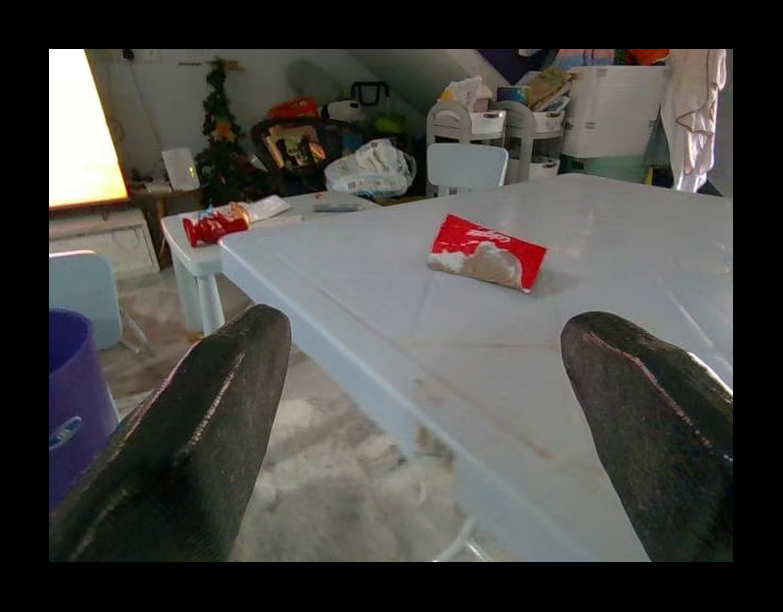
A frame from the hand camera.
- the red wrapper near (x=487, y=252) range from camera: 40 cm
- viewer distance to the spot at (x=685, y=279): 42 cm
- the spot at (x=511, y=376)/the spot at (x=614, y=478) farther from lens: the spot at (x=511, y=376)
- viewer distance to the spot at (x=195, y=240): 125 cm
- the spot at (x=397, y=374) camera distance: 28 cm
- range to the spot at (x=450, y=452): 23 cm
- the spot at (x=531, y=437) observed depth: 23 cm
